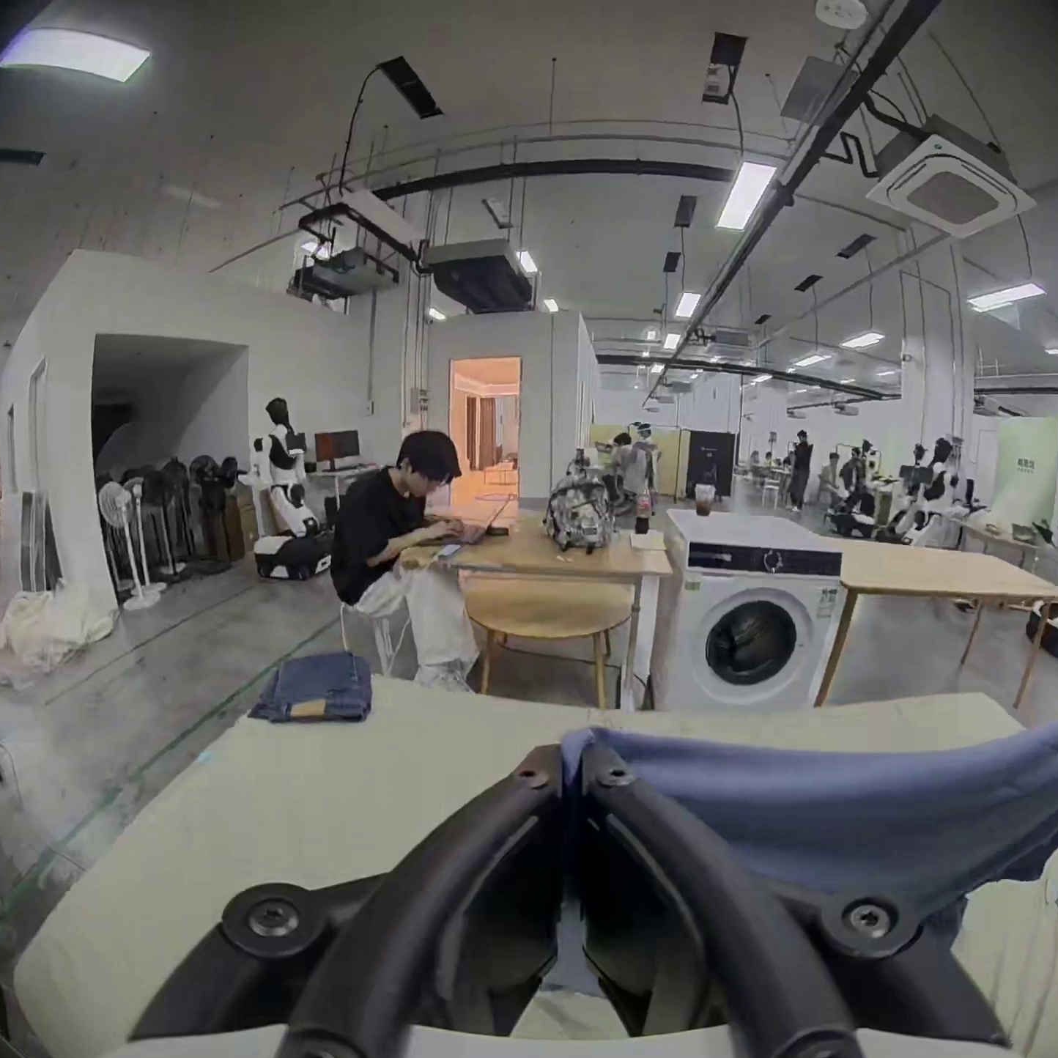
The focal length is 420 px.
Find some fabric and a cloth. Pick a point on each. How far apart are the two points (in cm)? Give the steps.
Fabric: at (433, 599), depth ≈ 145.8 cm
Cloth: at (325, 686), depth ≈ 81.2 cm
Difference across the image ≈ 15.7 cm
Depth difference = 145.8 - 81.2 = 64.6 cm
Distance = √(difference across the image² + depth difference²) = √(15.7² + 64.6²) = 66.5 cm
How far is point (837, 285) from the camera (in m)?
5.980
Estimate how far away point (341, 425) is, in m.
5.036
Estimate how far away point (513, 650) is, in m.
2.289
